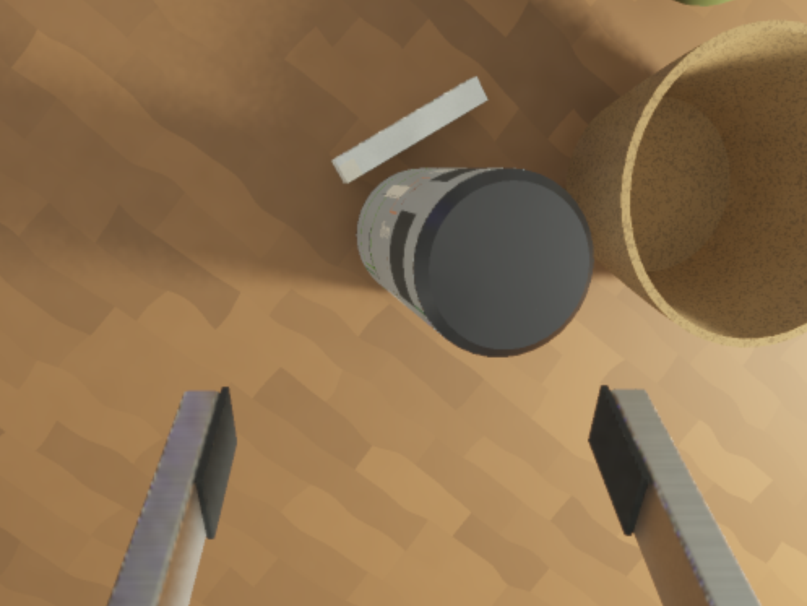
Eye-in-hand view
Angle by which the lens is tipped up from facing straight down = 18 deg
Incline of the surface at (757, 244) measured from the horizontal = 77 deg
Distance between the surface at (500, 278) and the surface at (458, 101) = 13.1 cm
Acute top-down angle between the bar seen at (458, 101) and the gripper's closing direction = 30 deg
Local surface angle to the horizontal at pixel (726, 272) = 77 deg
